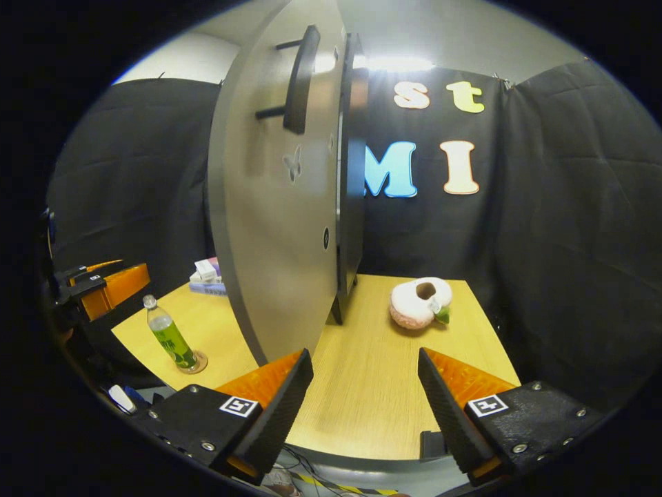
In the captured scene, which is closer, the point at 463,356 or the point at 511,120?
the point at 463,356

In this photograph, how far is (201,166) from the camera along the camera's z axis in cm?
94.8

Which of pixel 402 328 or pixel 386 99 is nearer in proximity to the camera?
pixel 402 328

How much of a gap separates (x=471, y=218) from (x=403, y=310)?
1.972 ft

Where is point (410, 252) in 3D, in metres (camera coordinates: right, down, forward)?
(0.334, 0.021, 0.884)

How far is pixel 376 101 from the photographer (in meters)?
0.813

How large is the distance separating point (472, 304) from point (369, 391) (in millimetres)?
465

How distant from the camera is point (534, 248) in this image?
542mm

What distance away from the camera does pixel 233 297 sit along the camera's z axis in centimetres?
14.5

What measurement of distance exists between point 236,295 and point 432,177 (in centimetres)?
90.4

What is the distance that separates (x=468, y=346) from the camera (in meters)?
0.394

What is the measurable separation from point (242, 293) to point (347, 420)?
0.315m

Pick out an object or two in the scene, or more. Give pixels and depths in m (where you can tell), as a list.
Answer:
- table [372, 386]: 0.332 m
- open cabinet door [274, 228]
- plush toy [418, 304]: 0.468 m
- bottle [171, 339]

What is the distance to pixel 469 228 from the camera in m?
0.784

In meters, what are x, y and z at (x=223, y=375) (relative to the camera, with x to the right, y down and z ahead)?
(-0.235, 0.283, 0.337)

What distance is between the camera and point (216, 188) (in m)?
0.120

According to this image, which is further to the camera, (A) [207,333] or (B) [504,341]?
(B) [504,341]

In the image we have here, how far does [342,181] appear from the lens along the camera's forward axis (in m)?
0.417
